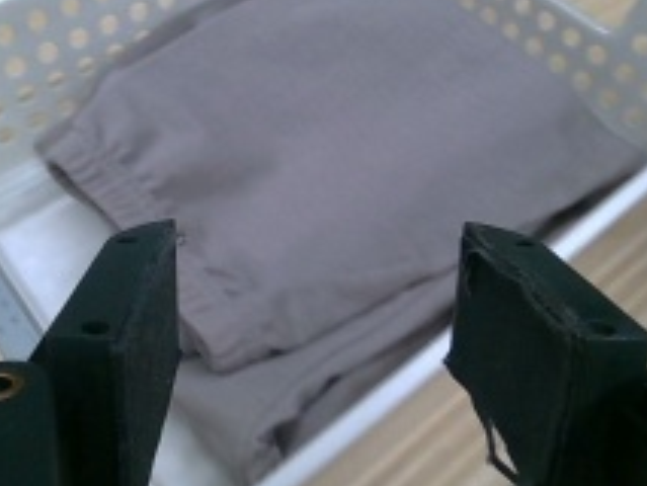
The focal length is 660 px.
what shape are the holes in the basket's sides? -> round
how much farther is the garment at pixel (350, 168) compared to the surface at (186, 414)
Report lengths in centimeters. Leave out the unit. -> 7.1
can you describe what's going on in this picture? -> a folded grey piece of clothing with a gathered edge is lying in a pale basket with holes in its sides. the basket sits on a light surface that looks like wood, and two dark gripper fingers reach in from the left and right. the picture is a bit blurry.
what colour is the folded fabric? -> grey, slightly purplish
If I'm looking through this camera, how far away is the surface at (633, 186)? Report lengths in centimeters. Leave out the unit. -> 21.4
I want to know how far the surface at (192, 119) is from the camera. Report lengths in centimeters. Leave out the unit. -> 27.4
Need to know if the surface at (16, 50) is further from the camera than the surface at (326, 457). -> yes
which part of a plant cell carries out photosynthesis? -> the chloroplast
